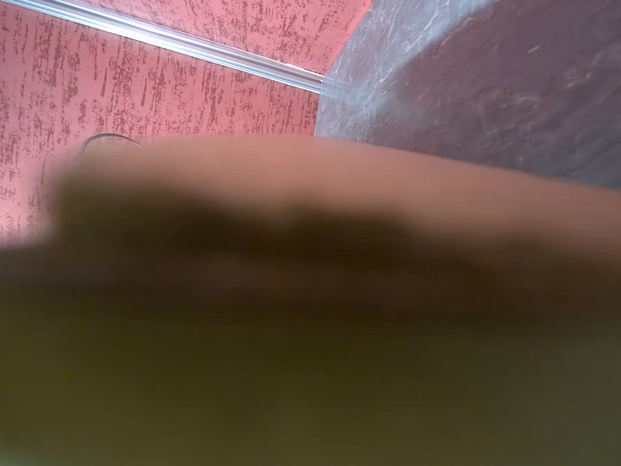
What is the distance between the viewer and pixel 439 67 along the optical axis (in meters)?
0.234

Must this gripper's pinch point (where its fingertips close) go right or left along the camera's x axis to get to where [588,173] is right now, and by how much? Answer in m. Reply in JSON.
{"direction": "right", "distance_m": 0.132}

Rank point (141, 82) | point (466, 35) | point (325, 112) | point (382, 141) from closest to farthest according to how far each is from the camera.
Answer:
point (466, 35)
point (382, 141)
point (325, 112)
point (141, 82)

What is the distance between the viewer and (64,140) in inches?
25.13

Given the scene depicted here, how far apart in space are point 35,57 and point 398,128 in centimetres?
84.7

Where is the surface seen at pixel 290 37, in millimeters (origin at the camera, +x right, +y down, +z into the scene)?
(-44, -420, 589)

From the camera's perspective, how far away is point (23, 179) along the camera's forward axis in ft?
2.063

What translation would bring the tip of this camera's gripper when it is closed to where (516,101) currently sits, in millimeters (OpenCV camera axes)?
(129, -125, 65)

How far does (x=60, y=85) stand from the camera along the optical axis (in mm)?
624

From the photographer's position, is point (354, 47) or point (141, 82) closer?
point (354, 47)

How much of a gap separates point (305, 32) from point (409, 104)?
0.422 meters

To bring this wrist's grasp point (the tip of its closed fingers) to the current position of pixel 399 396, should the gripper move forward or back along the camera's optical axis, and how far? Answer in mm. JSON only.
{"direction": "back", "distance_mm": 19}

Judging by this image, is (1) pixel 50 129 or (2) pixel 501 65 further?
(1) pixel 50 129

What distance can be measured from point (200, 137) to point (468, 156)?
0.688 meters

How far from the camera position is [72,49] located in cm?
62.1

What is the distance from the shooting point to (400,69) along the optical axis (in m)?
0.303

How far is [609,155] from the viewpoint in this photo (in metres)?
0.115

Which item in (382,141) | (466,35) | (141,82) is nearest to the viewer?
(466,35)

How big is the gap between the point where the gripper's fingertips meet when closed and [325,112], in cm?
60.9

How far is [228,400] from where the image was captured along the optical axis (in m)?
0.089

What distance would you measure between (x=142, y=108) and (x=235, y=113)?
230 millimetres

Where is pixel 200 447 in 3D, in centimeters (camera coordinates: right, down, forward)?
(-2.8, 5.2, 6.9)

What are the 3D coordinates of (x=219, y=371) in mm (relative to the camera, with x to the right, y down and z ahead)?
(-28, 40, 82)

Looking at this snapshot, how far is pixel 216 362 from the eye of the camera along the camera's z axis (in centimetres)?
8.3

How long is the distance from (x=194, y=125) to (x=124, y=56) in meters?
0.213

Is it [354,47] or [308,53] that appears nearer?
[354,47]

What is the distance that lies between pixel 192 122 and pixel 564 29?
742 millimetres
